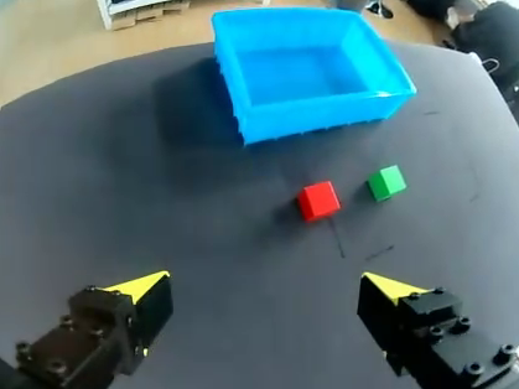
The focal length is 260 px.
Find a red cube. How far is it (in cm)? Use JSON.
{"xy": [318, 201], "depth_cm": 25.1}
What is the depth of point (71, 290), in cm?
20.3
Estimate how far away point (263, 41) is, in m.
0.333
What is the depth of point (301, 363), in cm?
21.6
